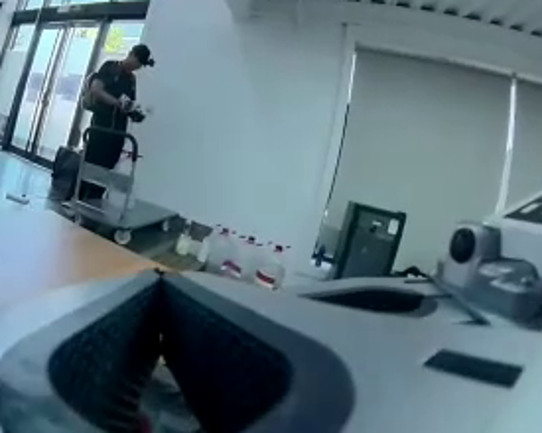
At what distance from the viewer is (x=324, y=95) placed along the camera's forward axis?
2.860m

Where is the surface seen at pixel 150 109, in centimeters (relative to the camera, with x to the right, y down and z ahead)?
(-132.1, -119.0, 302.1)

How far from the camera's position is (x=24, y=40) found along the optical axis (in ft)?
11.010

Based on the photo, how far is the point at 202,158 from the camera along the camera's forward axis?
3034 millimetres

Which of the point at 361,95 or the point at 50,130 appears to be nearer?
the point at 361,95

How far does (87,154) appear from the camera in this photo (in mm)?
2166

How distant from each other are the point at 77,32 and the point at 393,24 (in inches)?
172.44

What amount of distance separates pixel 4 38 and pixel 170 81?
13.314 feet

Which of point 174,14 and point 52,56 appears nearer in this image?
point 174,14

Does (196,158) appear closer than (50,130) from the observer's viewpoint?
Yes

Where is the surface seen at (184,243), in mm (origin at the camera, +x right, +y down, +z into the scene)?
(-797, 275, 2819)

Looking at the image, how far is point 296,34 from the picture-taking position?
277.9cm

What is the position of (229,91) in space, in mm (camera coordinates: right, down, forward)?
(-379, -1286, 2922)

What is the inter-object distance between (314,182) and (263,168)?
505 millimetres

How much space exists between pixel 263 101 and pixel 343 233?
1463 millimetres

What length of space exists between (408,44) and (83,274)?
10.837ft

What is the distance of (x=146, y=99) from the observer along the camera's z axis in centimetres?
301.0

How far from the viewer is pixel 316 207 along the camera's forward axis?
299.1 centimetres

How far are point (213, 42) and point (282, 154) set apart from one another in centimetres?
145.3

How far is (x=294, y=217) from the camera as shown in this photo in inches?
118.75

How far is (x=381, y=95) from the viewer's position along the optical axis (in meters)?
2.960
